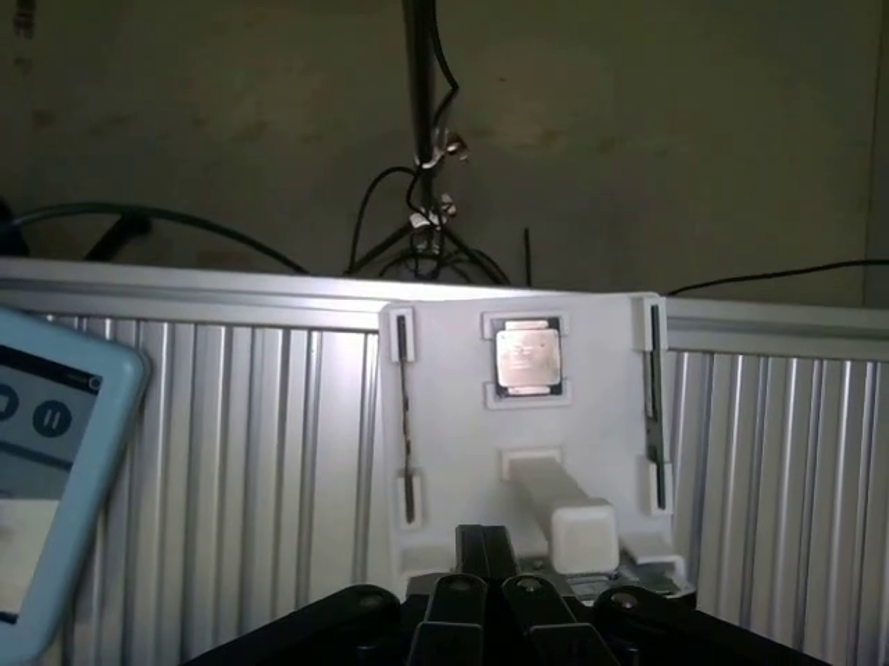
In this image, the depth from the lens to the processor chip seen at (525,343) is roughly 359 mm.
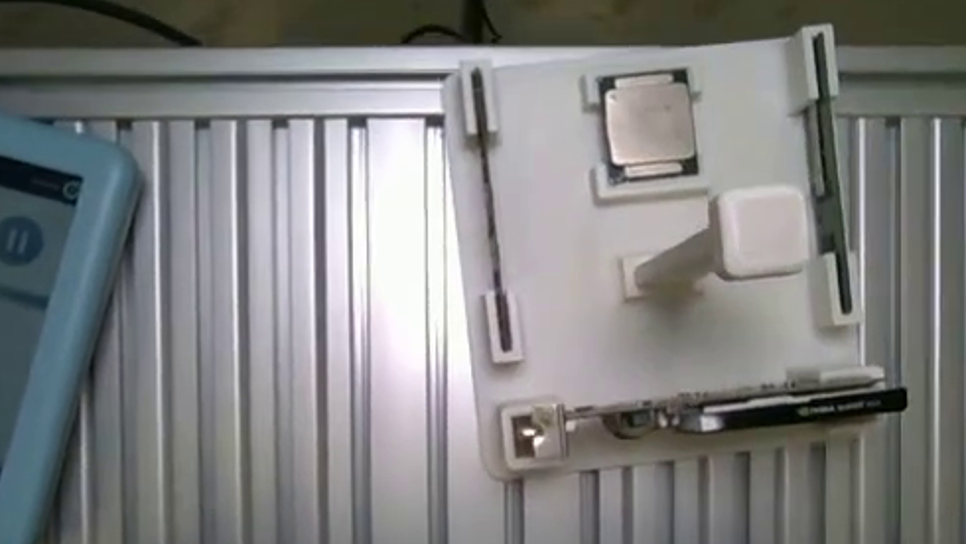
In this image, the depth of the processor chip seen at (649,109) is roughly 374 mm.
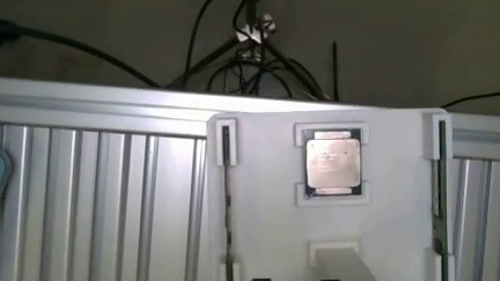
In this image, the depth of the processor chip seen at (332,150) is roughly 351 mm.
